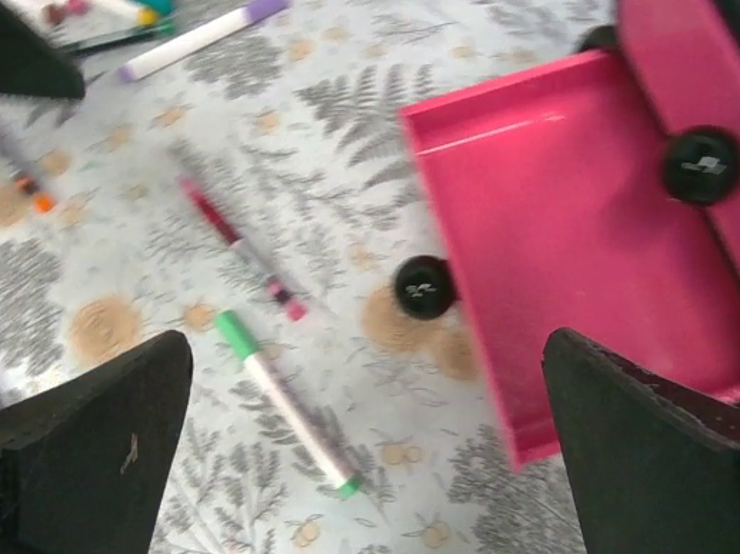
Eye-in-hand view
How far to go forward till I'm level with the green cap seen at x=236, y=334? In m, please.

0.112 m

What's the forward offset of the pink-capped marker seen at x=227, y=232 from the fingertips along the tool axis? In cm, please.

16.9 cm

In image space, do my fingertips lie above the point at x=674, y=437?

Yes

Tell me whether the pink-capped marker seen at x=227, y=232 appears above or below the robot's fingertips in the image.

Above

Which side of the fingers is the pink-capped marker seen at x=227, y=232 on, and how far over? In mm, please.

84 mm left

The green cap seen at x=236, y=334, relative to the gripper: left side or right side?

Left

